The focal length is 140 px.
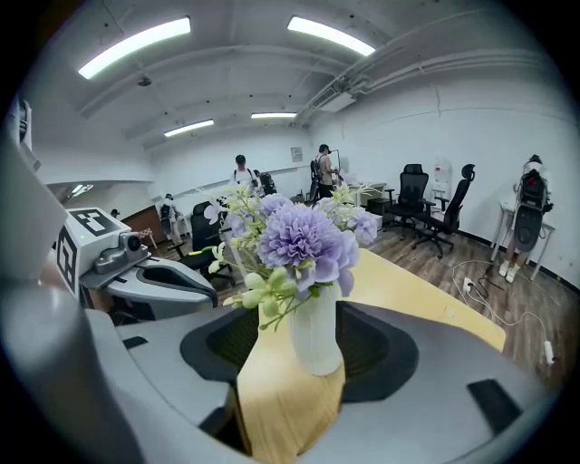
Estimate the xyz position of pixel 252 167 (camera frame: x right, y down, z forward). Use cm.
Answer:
(-147.4, -250.0, 475.6)

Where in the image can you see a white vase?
[317, 337]

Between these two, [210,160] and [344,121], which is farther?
[210,160]

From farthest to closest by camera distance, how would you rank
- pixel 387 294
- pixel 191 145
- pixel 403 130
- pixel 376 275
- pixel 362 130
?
pixel 191 145 > pixel 362 130 > pixel 403 130 > pixel 376 275 > pixel 387 294

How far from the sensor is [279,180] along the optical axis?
528.9 centimetres

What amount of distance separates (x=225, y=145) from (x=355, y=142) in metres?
4.329

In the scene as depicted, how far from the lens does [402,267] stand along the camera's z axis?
1.408 m

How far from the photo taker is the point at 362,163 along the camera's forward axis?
11.218 ft

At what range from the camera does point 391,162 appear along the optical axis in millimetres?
2622

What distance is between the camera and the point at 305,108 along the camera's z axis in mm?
3345

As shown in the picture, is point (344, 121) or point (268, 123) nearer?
point (344, 121)

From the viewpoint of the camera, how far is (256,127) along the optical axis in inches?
168.65

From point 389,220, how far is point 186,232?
6.522 metres

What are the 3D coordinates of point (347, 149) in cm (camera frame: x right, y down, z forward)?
(171.5, -258.9, 369.3)

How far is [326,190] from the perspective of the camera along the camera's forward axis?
121.95 inches

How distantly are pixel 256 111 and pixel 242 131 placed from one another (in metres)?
1.035

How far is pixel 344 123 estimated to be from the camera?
338.2cm

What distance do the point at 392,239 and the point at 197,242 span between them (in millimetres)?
3061
